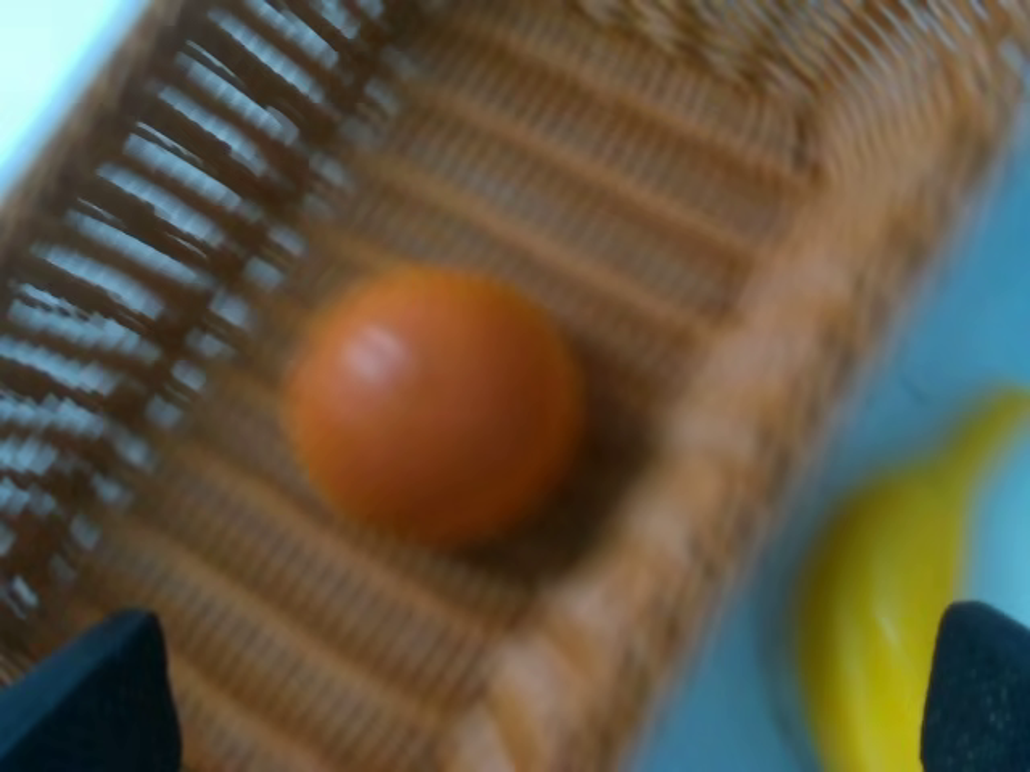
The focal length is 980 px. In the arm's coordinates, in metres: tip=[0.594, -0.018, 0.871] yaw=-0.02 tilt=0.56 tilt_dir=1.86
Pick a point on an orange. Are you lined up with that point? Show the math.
Orange: at (430, 404)
Going straight down, the gripper lands at: (607, 574)
Error right in the picture ≈ -0.037 m
Error up in the picture ≈ 0.039 m
Picture right, in the arm's axes = (cos(yaw), sin(yaw)) = (cos(-0.02), sin(-0.02)) = (1.000, -0.020)
Picture up, in the arm's axes = (-sin(yaw), cos(yaw)) = (0.020, 1.000)
Move = error right · picture right + error up · picture up = -0.037 · (1.000, -0.020) + 0.039 · (0.020, 1.000) = (-0.036, 0.040) m
Target = tip + move = (0.594, -0.018) + (-0.036, 0.040) = (0.558, 0.022) m
Distance to move = √((-0.036)² + 0.040²) = 0.054 m
Lined up (within 0.02 m)? 0.054 ≥ 0.02, so no
